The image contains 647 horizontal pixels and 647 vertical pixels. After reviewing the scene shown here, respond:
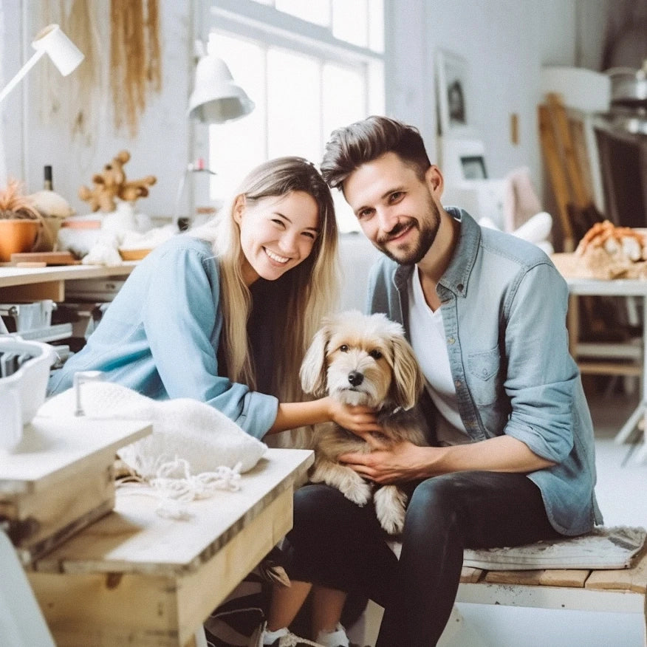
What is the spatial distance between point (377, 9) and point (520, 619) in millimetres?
3878

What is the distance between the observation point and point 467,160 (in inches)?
223

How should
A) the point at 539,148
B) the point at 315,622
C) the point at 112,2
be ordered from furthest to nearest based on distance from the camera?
the point at 539,148
the point at 112,2
the point at 315,622

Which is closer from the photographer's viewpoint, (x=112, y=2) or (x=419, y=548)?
(x=419, y=548)

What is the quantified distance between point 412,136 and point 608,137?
600 centimetres

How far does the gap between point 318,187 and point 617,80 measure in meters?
6.36

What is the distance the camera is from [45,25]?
9.55 feet

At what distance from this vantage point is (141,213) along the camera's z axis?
342cm

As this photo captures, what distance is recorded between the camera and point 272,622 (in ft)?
5.77

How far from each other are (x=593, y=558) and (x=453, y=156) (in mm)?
4250

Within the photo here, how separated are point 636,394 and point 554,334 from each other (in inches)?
162

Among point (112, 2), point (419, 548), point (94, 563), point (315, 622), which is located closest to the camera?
point (94, 563)

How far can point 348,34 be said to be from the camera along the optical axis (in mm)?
5012

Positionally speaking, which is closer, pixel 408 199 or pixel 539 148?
pixel 408 199

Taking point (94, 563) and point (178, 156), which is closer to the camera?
point (94, 563)

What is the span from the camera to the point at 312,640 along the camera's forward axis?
1.85 m

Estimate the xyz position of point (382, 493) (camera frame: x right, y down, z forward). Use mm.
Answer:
(124, 358, 1870)

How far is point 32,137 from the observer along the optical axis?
2.93m

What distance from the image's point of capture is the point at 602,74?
733 cm

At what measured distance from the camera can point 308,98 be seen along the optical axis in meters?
4.71

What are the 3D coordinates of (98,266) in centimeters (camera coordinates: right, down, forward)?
(-63, -16, 247)

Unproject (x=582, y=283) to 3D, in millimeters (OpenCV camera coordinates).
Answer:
(1201, -187, 4109)

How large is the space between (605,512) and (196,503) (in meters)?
2.52
